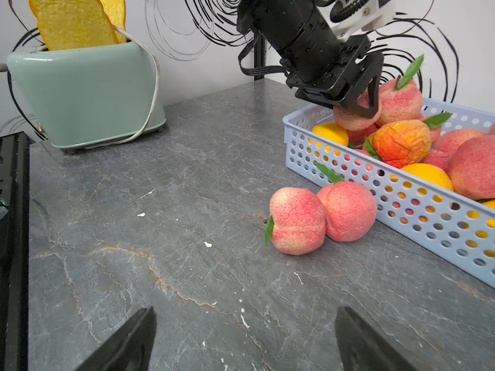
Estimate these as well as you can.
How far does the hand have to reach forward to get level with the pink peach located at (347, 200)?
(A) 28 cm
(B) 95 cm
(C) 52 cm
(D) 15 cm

(D)

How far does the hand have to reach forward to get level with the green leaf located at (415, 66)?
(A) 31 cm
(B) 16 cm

(A)

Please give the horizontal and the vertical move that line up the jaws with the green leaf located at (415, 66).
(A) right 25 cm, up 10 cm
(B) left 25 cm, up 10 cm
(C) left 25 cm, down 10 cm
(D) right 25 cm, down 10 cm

(A)

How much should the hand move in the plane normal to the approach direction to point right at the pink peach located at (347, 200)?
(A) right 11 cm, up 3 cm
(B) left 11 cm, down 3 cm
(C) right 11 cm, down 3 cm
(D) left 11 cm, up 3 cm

(C)

